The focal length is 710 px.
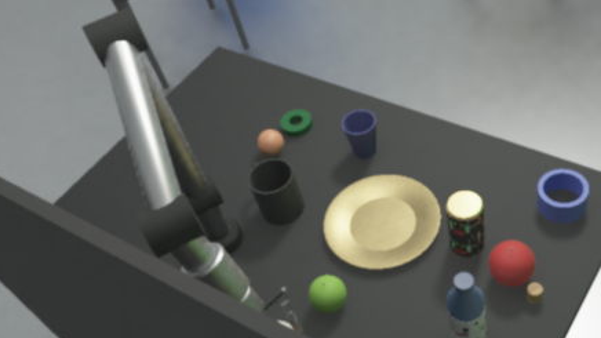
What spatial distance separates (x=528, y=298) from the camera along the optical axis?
1.20 m

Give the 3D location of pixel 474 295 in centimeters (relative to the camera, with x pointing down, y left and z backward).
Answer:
(19.6, -26.9, -106.7)

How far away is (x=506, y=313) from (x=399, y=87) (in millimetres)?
1664

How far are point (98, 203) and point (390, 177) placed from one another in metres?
0.65

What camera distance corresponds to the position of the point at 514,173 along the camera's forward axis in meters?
1.40

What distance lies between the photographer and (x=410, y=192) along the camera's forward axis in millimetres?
1418

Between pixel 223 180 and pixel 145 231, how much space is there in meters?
0.64

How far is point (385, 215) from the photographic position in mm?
1401

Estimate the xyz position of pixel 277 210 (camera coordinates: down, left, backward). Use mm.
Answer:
(82, 44, -1415)

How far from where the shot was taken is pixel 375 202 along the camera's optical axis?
56.33 inches

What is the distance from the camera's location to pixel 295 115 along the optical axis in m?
1.63

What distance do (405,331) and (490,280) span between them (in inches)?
7.16

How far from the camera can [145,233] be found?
93.1cm

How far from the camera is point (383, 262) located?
131.5cm

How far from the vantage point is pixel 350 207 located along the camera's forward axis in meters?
1.43

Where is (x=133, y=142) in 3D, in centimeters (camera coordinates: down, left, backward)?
(-3.4, 22.2, -98.4)
